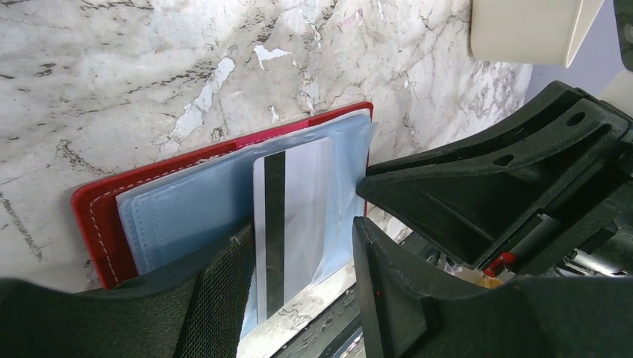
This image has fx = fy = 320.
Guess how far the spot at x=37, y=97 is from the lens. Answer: Close to 83 millimetres.
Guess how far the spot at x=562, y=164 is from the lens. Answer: Close to 147 millimetres.
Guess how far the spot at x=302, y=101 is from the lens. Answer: Close to 158 millimetres.
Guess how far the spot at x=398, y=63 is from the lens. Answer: Close to 216 millimetres.
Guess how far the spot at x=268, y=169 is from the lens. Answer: Close to 135 millimetres.
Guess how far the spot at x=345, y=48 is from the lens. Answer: Close to 171 millimetres.
